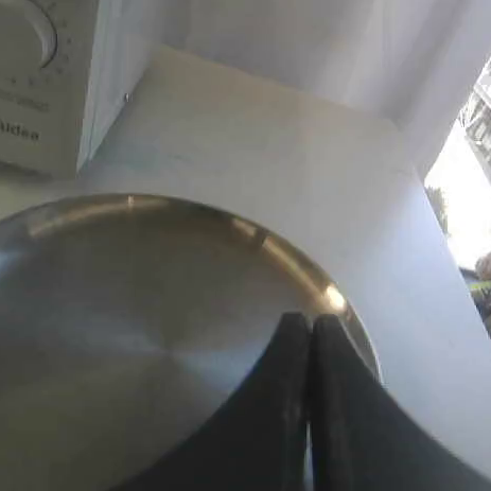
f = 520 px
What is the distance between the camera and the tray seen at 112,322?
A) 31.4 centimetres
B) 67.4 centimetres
A) 31.4 centimetres
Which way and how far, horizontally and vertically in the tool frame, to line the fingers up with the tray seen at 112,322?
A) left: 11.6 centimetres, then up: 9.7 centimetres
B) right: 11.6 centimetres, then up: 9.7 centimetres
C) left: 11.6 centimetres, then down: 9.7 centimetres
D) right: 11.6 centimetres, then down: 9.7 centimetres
C) left: 11.6 centimetres, then down: 9.7 centimetres
